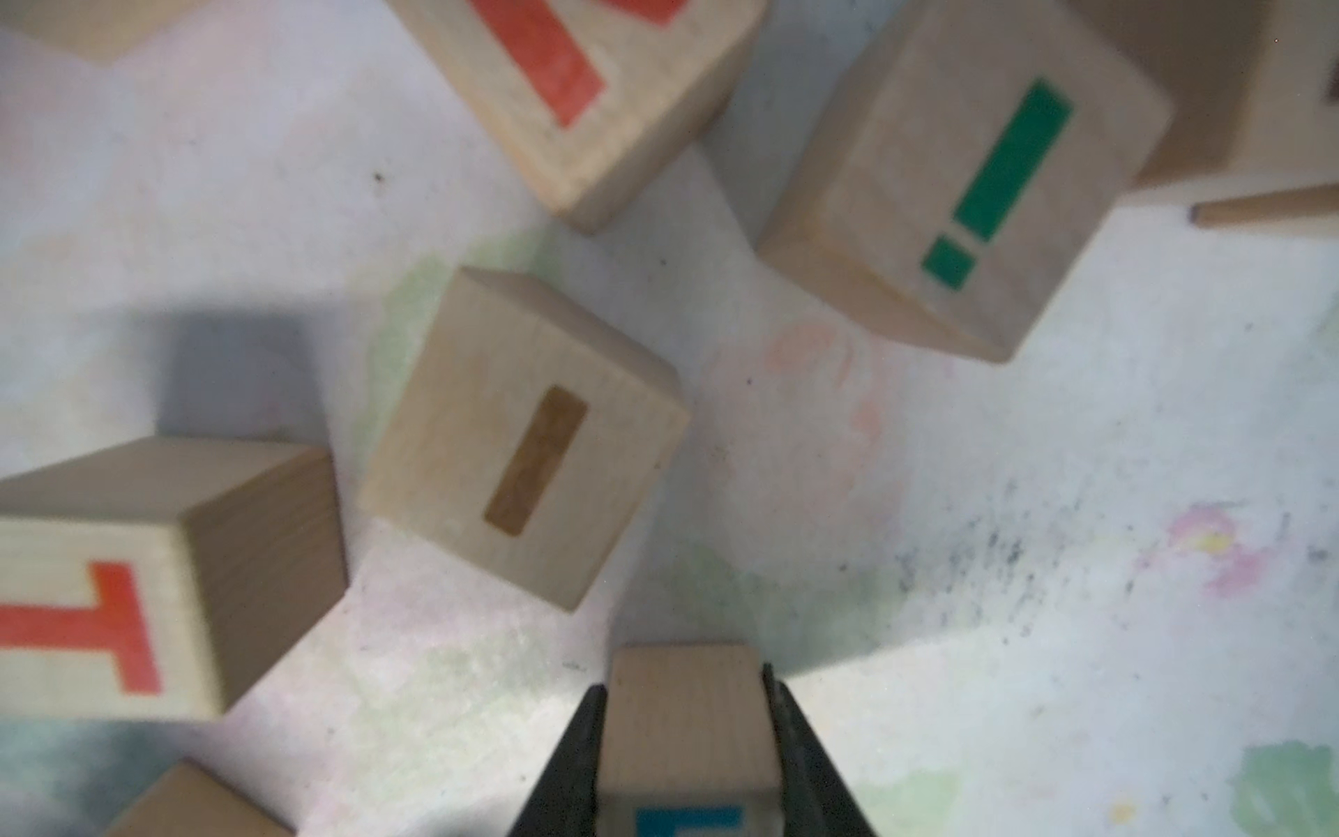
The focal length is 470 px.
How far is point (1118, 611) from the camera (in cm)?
10.3
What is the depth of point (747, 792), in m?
0.068
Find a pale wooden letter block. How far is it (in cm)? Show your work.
Position in the image: (690, 762)
Opposite edges: (601, 741), (775, 741)
Apparent span = 775 - 601 = 174 px
Physical span ~ 2.8 cm
Distance from the camera = focal length * physical span / apparent span = 470 * 2.8 / 174 = 7.6 cm
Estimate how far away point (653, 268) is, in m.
0.079
